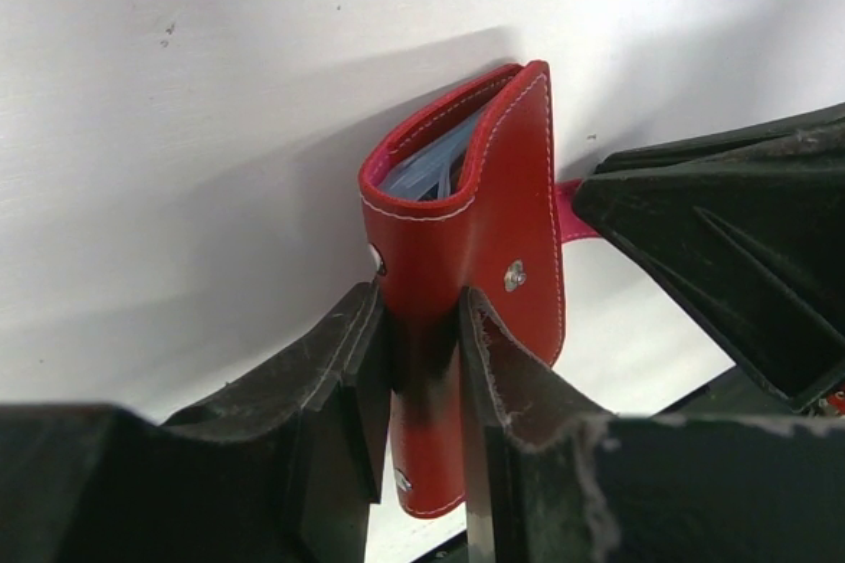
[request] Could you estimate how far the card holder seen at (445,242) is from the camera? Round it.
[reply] 0.12 m.
